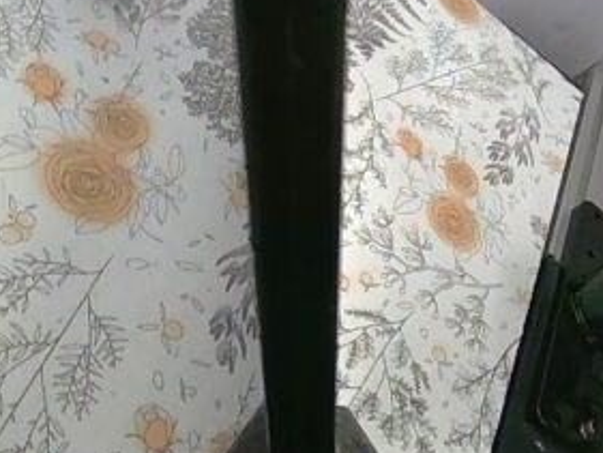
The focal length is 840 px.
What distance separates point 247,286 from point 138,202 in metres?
0.06

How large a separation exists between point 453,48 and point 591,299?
0.697ft

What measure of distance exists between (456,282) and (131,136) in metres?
0.19

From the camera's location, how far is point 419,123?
53.6 cm

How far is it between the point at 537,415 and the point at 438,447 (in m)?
0.07

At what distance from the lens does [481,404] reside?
43.1 cm

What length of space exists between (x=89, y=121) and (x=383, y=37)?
0.24 meters

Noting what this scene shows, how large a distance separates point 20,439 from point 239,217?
0.16 meters

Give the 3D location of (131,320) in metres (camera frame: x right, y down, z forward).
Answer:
(-0.071, 0.040, 0.352)

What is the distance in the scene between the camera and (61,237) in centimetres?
35.7

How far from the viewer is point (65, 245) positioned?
35.7cm

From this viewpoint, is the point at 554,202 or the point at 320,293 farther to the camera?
the point at 554,202

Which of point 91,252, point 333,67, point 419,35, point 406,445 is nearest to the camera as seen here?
point 333,67

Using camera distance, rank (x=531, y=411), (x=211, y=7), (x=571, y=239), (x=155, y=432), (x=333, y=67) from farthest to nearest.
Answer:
1. (x=571, y=239)
2. (x=211, y=7)
3. (x=531, y=411)
4. (x=155, y=432)
5. (x=333, y=67)

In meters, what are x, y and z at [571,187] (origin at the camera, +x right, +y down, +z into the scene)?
(0.189, -0.026, 0.590)

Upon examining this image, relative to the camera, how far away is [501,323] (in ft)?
1.55

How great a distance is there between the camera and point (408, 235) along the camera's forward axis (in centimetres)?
47.4

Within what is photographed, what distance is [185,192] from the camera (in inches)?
16.03

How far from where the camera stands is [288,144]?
0.06 meters

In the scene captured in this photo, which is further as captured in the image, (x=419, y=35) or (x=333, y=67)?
(x=419, y=35)

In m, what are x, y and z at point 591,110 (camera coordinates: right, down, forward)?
(0.226, -0.089, 0.664)

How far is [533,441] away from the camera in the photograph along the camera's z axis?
437mm

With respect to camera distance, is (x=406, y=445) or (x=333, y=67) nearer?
(x=333, y=67)
